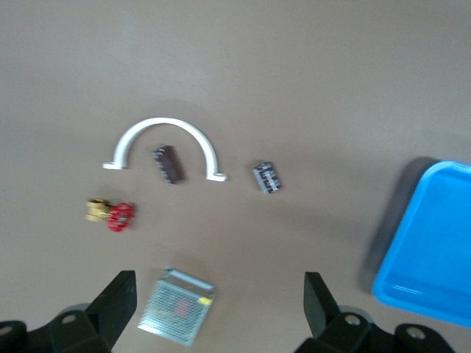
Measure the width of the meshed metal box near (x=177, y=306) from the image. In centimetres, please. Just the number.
10.4
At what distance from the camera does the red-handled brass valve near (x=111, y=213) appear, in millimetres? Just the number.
464
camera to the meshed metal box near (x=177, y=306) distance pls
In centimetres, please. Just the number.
50.9
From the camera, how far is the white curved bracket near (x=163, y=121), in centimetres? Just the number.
44.9
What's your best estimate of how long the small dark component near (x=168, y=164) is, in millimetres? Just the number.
63
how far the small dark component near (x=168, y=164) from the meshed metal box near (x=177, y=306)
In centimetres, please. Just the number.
25.7
